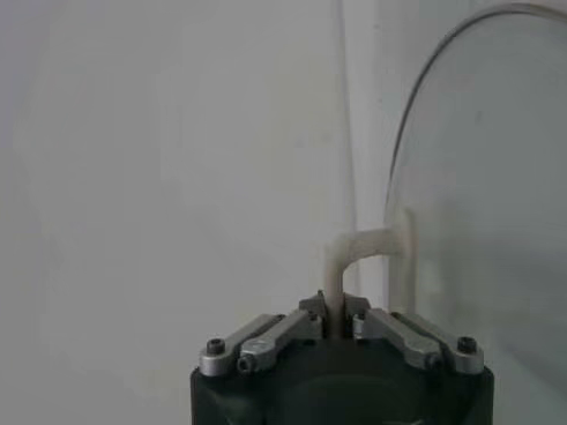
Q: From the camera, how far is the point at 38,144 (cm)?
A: From the viewpoint of this photo, the point at 38,144 is 43.4 cm away.
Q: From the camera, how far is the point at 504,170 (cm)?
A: From the viewpoint of this photo, the point at 504,170 is 17.3 cm away.
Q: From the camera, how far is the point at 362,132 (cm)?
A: From the viewpoint of this photo, the point at 362,132 is 40.8 cm away.
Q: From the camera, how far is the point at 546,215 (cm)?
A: From the viewpoint of this photo, the point at 546,215 is 14.7 cm away.
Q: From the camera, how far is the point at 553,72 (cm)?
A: From the viewpoint of this photo, the point at 553,72 is 13.8 cm away.
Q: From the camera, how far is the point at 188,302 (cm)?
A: From the viewpoint of this photo, the point at 188,302 is 45.4 cm away.
